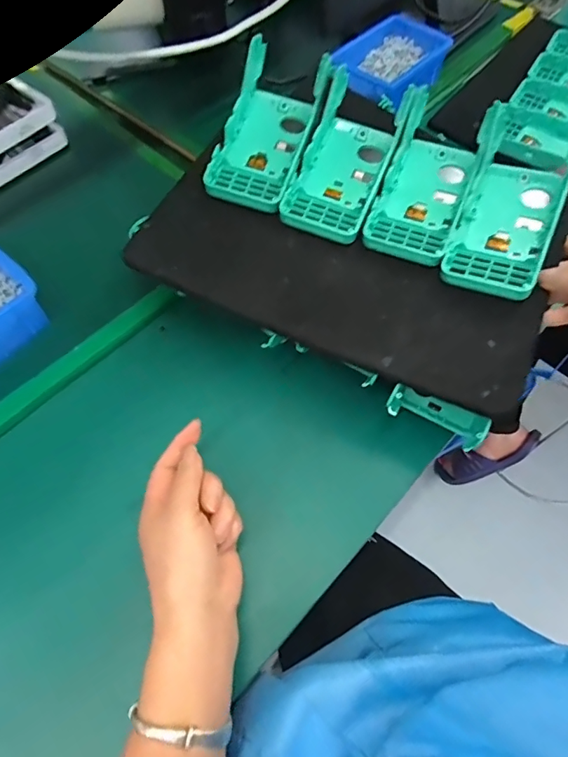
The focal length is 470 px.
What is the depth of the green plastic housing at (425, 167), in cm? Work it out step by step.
Endpoints: (427, 89), (365, 247)
True size ~ 15.3 cm
Size in the image = sqrt((427 - 365)**2 + (247 - 89)**2) = 170 px
Depth = focal length * true size / size in the image = 470 * 15.3 / 170 = 42.3 cm
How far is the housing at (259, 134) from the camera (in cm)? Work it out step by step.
Endpoints: (325, 53), (269, 213)
True size ~ 16.0 cm
Size in the image = sqrt((325 - 269)**2 + (213 - 53)**2) = 170 px
Depth = focal length * true size / size in the image = 470 * 16.0 / 170 = 44.2 cm
